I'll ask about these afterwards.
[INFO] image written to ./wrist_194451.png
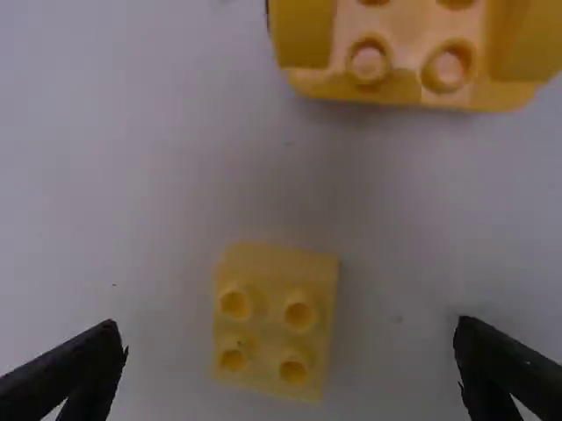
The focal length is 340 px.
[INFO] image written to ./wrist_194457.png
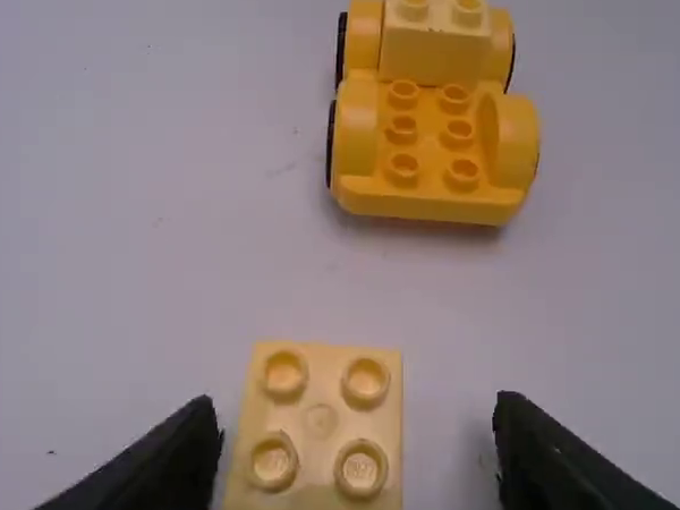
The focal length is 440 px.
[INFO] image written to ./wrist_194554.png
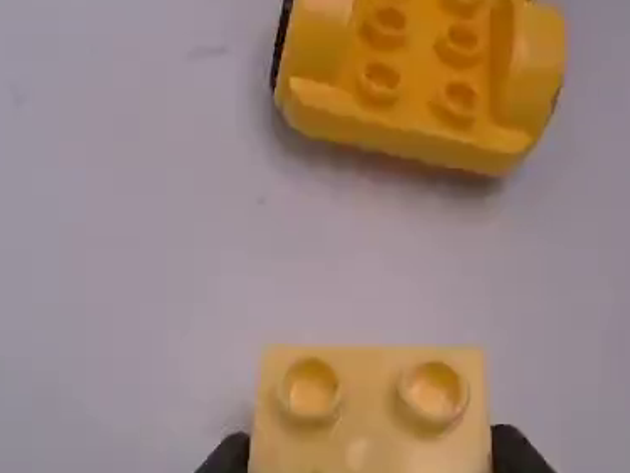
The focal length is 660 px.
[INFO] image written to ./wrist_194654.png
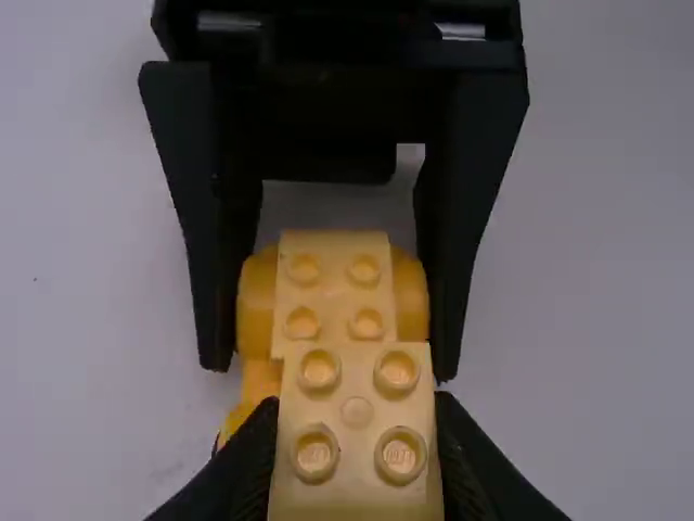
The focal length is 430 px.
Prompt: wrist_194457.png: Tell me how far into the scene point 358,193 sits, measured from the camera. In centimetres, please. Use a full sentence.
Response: The scene depth at point 358,193 is 12.0cm.

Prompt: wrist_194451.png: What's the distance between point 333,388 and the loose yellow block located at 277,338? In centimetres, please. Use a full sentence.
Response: The actual distance between point 333,388 and the loose yellow block located at 277,338 is close to 4.1cm.

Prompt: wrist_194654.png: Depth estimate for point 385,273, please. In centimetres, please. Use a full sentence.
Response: Relative to the camera, point 385,273 sits at a depth of 11.5cm.

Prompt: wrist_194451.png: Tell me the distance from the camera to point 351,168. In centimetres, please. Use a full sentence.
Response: Point 351,168 appears at a camera distance of 9.6cm.

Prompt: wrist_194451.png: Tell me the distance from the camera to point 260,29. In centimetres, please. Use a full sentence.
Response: The range from the camera to point 260,29 is 9.0cm.

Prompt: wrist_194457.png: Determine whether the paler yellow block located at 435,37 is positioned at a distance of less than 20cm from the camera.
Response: yes

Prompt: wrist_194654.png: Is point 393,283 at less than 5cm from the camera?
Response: no

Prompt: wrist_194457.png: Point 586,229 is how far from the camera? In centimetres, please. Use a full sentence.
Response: Point 586,229 lies at roughly 13.9cm from the camera.

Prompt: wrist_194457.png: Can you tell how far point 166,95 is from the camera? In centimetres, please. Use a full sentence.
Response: Point 166,95 sits 16.6cm from the camera.

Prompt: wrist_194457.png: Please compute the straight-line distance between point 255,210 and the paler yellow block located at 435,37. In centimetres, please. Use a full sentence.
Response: Measured point to point, point 255,210 and the paler yellow block located at 435,37 are 7.5cm apart.

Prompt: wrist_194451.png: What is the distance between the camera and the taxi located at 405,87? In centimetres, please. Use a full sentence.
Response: The taxi located at 405,87 has a depth from the camera of 7.1cm.

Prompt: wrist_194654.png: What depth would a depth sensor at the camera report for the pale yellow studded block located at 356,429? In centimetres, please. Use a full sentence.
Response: From the lens, the pale yellow studded block located at 356,429 is about 8.4cm away.

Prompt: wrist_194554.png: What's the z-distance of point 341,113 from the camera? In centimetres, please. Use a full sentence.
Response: The range from the camera to point 341,113 is 12.8cm.

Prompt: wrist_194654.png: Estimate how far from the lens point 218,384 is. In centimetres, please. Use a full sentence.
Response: Point 218,384 has a depth from the camera of 13.7cm.

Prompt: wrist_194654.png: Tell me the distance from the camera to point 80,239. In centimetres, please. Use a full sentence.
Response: Point 80,239 lies at roughly 16.4cm from the camera.

